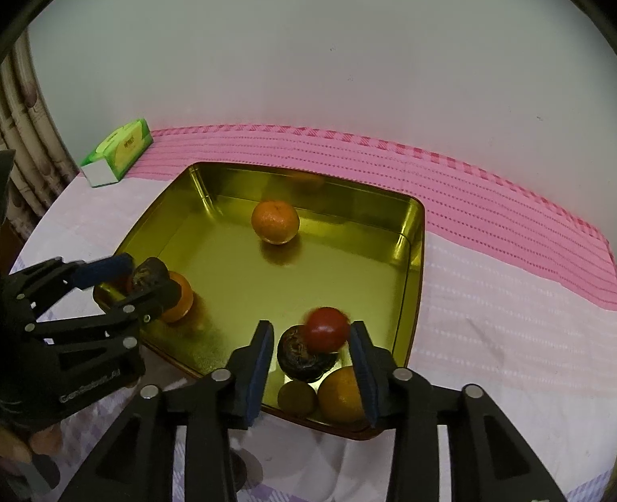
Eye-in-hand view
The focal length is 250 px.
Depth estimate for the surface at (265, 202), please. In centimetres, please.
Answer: 20.8
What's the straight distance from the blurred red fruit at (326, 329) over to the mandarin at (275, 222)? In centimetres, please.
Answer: 11.3
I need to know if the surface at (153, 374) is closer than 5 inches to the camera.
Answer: no
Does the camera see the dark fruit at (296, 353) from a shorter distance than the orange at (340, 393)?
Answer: no
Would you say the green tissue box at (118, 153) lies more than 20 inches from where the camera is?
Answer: no
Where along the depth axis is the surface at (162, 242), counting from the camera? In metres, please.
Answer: 0.226
